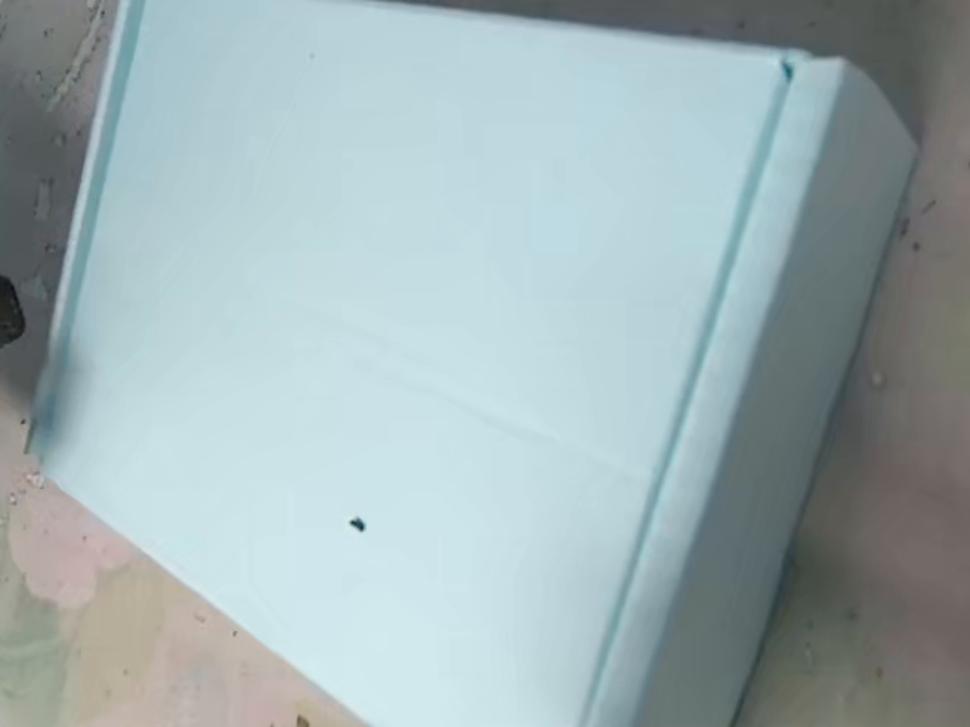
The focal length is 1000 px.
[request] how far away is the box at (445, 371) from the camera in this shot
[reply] roughly 14.9 cm
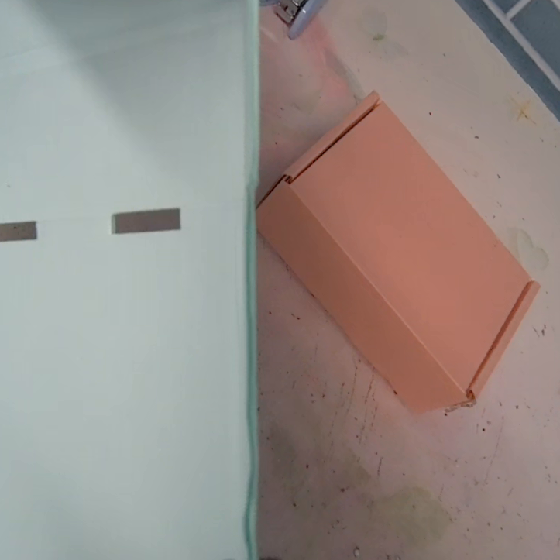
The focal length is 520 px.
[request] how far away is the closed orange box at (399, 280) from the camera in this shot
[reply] roughly 28.6 cm
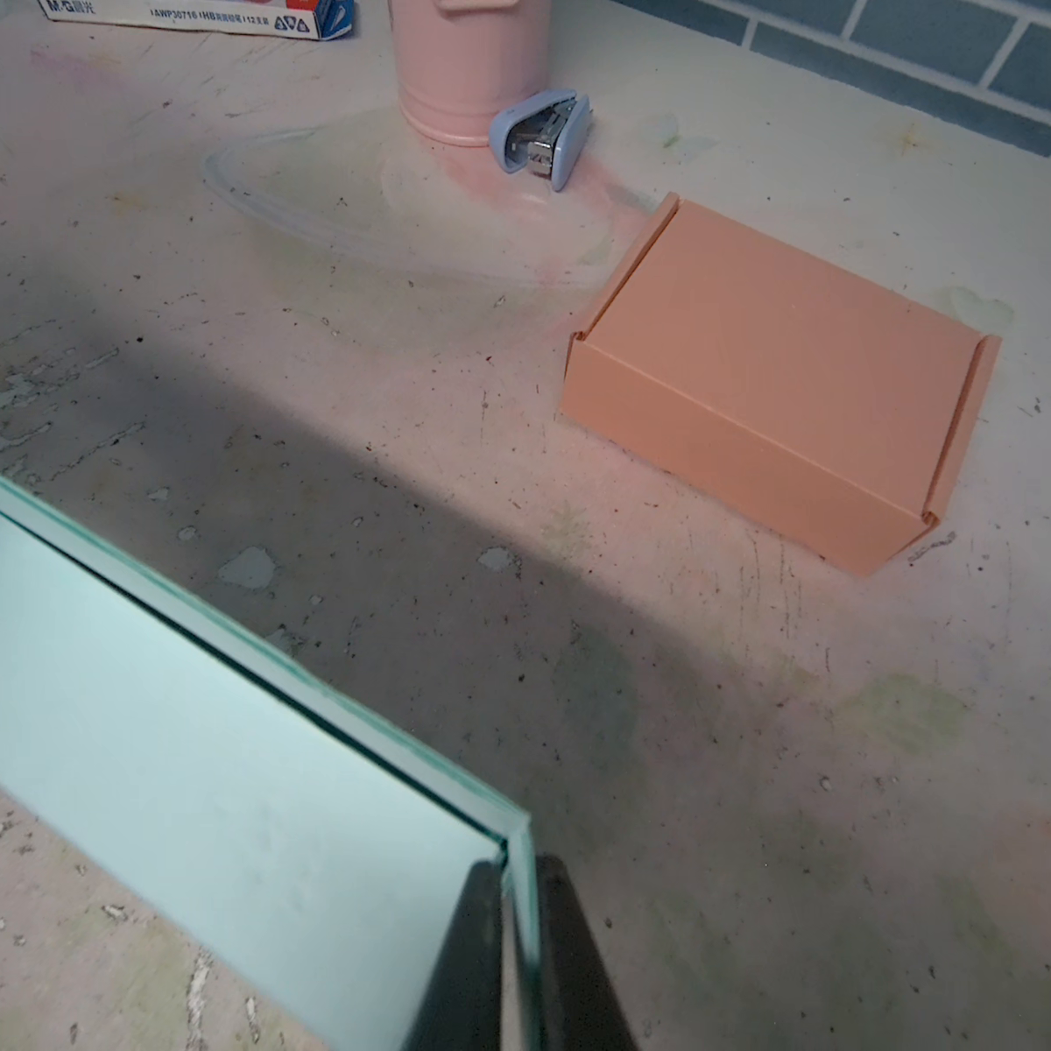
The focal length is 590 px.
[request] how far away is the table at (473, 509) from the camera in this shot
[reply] roughly 25.8 cm
